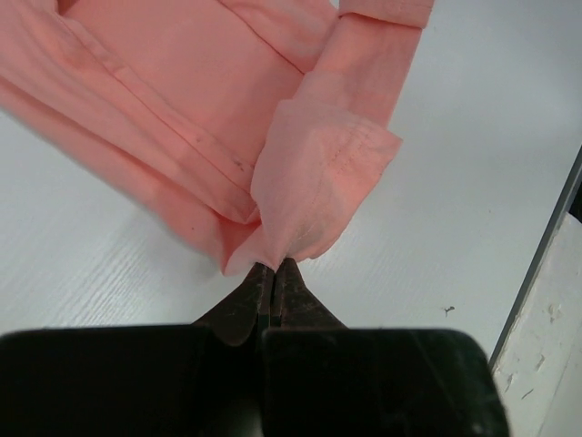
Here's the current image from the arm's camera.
Operator: The spot at pixel x=501, y=219 is it farther from camera than the spot at pixel x=125, y=88?
a) No
b) Yes
Robot: b)
Operator: The spot at pixel x=226, y=48 is it farther from camera than the spot at pixel x=429, y=127?
a) Yes
b) No
Robot: b)
Operator: The spot at pixel x=185, y=305 is it farther from camera than the spot at pixel x=399, y=34?
a) Yes
b) No
Robot: a)
Operator: Camera-to-spot at pixel x=537, y=309 range?
a) 0.181 m
b) 0.385 m
c) 0.819 m
Robot: b)
Operator: How far do you reckon the spot at pixel x=125, y=88 is from the spot at pixel x=399, y=34?
a) 0.030 m
b) 0.055 m
c) 0.195 m
d) 0.104 m
Robot: c)
